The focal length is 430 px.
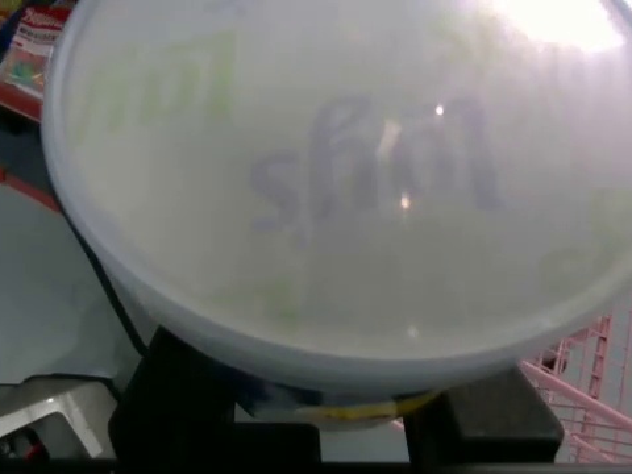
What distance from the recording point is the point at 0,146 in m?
1.071

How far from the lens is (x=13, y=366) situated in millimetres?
983

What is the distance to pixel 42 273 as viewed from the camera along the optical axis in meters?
1.063

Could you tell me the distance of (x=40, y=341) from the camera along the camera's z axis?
1.006 m

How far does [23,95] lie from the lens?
68.5 cm

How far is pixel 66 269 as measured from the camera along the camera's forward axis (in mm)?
1069

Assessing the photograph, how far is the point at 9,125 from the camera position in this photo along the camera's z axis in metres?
1.093

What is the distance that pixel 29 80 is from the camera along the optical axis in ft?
2.232

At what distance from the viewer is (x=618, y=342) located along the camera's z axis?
574 millimetres
